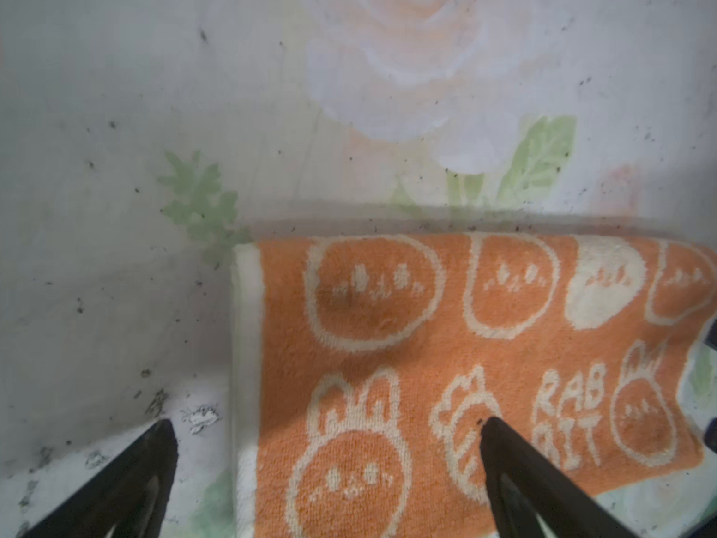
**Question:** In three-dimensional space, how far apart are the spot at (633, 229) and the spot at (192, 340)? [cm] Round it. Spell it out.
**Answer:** Twenty-three centimetres.

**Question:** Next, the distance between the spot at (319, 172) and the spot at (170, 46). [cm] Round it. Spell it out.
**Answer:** Five centimetres.

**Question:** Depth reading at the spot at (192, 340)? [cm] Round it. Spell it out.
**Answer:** Ten centimetres.

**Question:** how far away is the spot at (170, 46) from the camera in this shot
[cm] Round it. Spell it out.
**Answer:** Eight centimetres.

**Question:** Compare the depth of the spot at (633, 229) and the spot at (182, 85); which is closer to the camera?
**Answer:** The spot at (182, 85).

